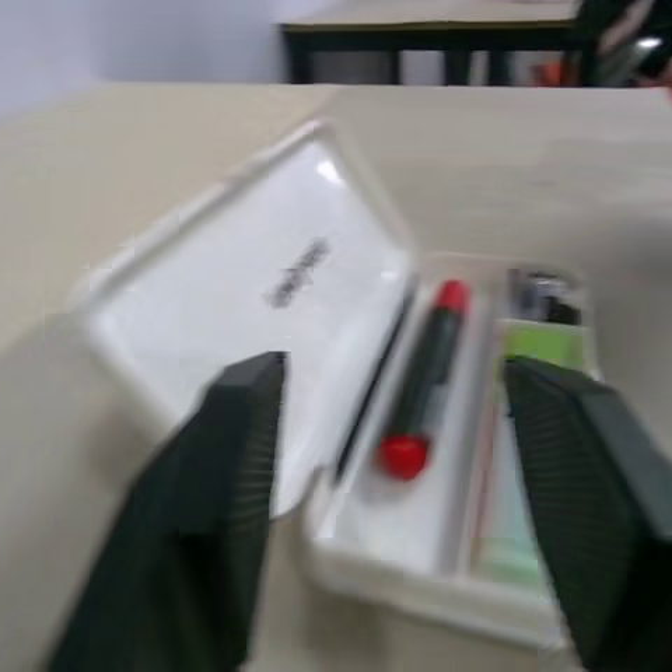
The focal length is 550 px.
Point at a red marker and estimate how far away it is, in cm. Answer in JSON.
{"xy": [412, 426], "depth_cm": 20.6}
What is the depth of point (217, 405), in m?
0.077
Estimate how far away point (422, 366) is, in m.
0.238
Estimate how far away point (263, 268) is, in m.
0.220
